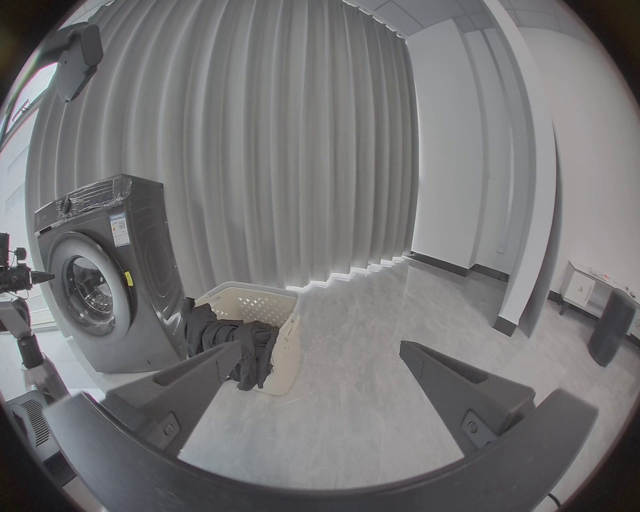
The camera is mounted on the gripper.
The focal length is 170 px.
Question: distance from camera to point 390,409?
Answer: Around 47.3 cm

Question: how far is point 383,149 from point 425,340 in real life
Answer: Around 151.2 cm

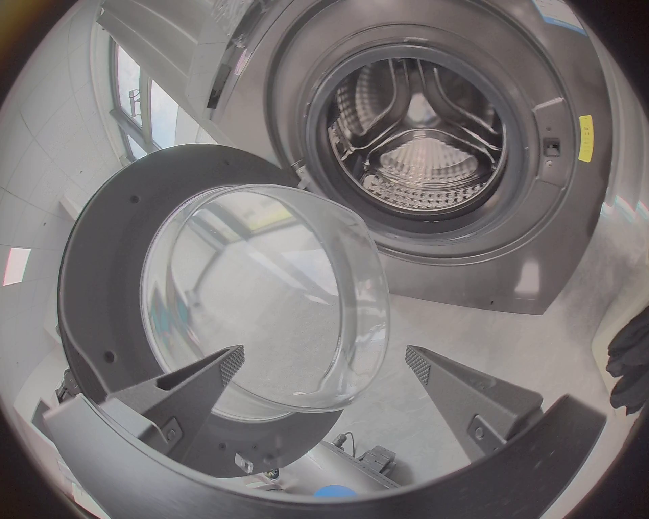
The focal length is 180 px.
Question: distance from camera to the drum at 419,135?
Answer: Around 37.8 cm

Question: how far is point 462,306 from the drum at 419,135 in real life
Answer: Around 50.2 cm

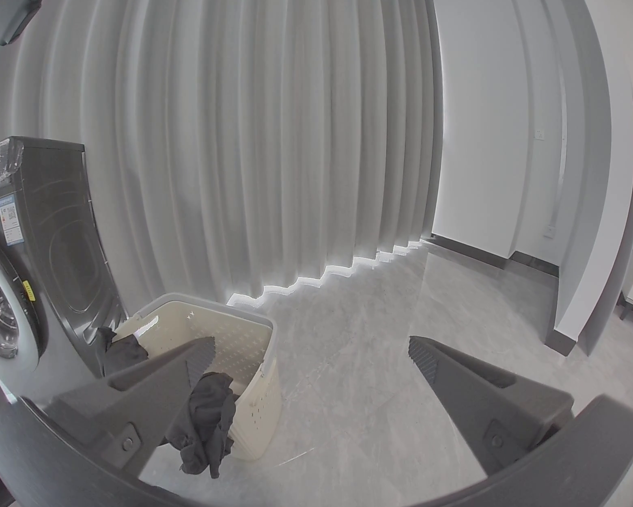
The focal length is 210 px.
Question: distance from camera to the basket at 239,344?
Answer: Around 54.3 cm

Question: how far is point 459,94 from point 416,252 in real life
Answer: Around 136.9 cm

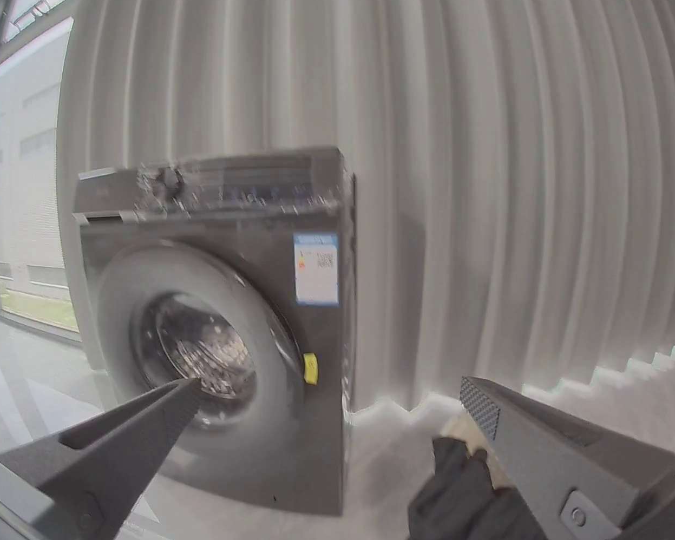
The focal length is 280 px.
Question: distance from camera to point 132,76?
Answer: Around 71.3 cm

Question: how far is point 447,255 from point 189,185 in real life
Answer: Around 79.3 cm

